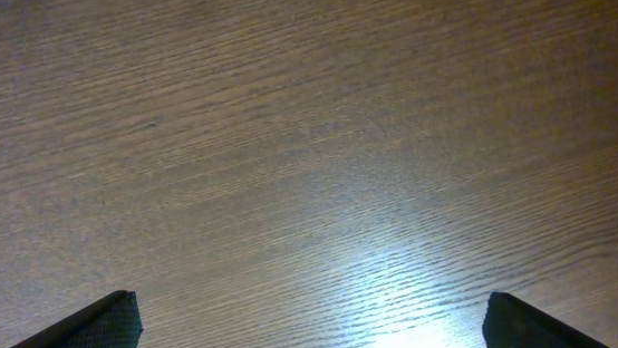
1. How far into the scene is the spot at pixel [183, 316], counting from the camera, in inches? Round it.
Roughly 9 in
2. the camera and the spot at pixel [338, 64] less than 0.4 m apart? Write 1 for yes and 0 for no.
1
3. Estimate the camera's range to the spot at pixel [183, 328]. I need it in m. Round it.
Roughly 0.23 m
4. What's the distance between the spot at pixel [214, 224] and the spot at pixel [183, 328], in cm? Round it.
Roughly 7 cm
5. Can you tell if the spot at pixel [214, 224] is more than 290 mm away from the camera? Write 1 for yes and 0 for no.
0
